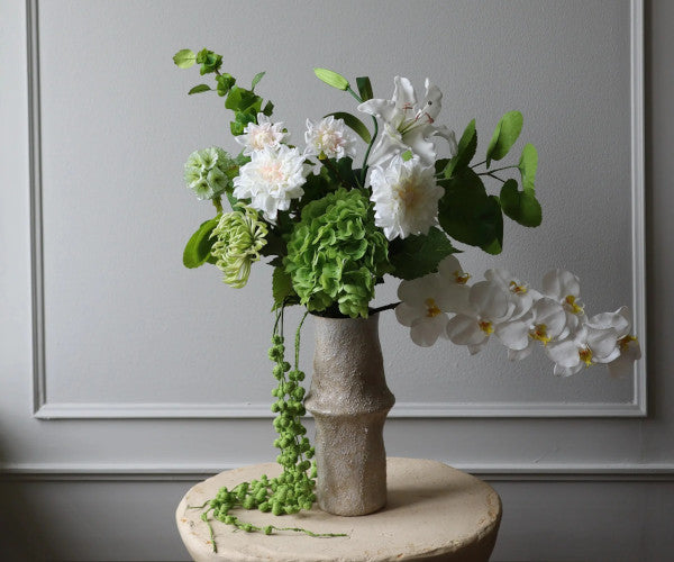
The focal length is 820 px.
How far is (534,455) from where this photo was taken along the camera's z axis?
6.30ft

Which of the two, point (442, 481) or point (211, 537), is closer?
point (211, 537)

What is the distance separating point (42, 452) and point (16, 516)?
18 cm

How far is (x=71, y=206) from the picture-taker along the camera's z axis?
1.94m

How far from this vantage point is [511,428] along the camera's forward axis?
192cm

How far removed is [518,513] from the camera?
1944mm

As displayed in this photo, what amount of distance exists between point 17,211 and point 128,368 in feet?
1.50

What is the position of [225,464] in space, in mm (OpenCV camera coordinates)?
(-267, 439, 1952)

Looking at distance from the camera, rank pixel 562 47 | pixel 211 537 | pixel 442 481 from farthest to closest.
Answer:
pixel 562 47
pixel 442 481
pixel 211 537

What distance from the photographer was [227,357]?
1.94m

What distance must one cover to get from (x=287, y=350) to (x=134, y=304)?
38 cm

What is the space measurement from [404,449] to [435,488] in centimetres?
46

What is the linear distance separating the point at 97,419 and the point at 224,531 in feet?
2.49

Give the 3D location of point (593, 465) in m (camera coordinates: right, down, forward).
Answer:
(0.60, 0.43, 1.91)

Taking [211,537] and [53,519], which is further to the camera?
[53,519]

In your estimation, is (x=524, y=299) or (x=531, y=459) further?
(x=531, y=459)

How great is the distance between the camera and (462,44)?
1.87 meters

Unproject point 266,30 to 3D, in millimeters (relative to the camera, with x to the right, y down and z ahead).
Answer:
(-162, -577, 1885)

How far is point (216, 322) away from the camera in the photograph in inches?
76.4

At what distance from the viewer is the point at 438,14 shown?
6.12ft

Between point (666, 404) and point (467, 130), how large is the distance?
98 centimetres

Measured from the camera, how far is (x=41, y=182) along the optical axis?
1943 millimetres

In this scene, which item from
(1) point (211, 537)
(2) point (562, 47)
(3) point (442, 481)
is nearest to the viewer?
(1) point (211, 537)
